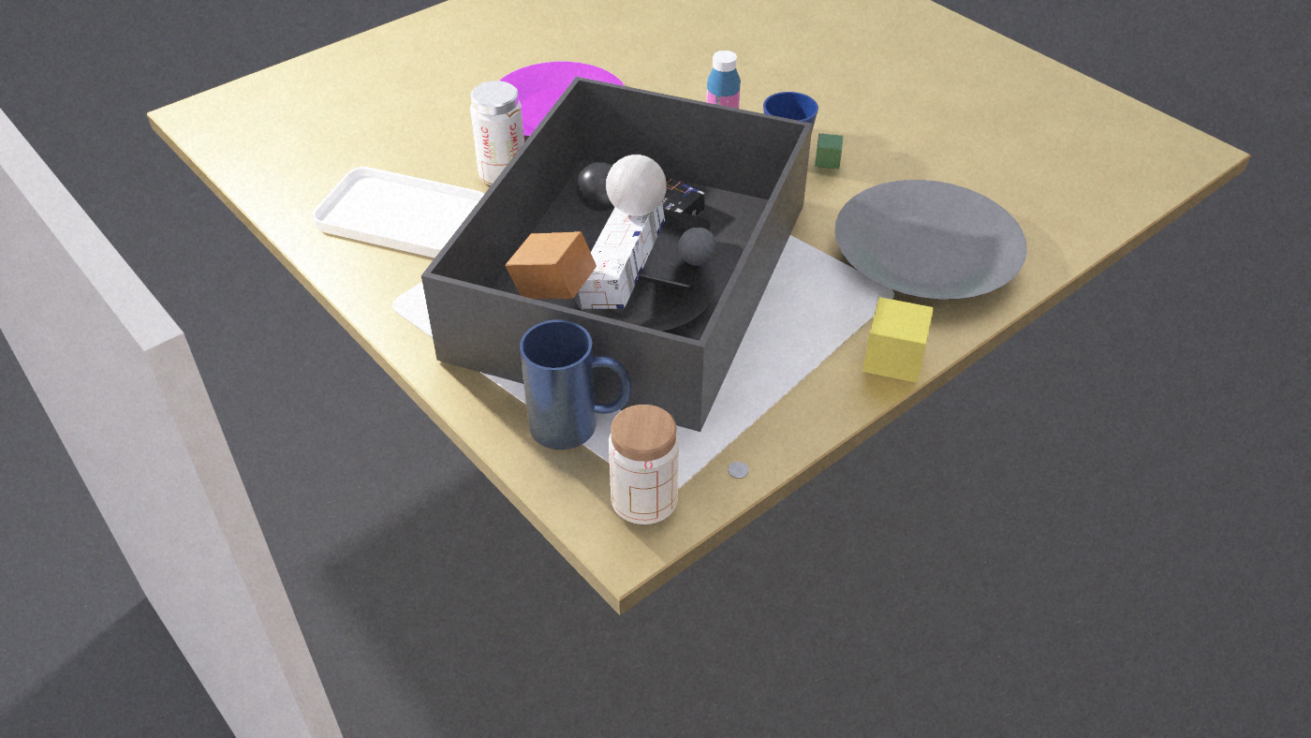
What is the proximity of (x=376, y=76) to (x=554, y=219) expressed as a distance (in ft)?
1.428

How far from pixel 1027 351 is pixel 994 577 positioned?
62.4cm

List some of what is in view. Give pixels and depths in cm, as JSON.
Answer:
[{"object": "ball", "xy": [698, 246], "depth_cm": 128.1}, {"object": "plate", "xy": [931, 239], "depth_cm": 140.7}]

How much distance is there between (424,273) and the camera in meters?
1.181

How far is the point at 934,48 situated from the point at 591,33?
20.03 inches

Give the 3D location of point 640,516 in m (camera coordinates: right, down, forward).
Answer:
(-0.014, 0.138, 1.093)

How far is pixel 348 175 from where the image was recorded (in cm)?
148.4

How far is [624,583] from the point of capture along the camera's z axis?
1066 millimetres

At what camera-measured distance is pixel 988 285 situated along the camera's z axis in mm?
1326

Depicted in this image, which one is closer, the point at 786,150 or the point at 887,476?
the point at 786,150

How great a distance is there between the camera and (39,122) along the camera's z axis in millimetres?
3208

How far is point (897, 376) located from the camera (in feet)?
4.081

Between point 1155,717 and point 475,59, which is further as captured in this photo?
point 1155,717

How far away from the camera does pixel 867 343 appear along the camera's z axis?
4.221 feet

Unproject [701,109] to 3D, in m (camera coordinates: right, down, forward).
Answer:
(0.055, -0.311, 1.402)

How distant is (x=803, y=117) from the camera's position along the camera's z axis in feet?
4.962

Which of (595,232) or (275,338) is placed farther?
(275,338)

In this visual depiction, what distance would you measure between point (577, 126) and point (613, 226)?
0.232 m
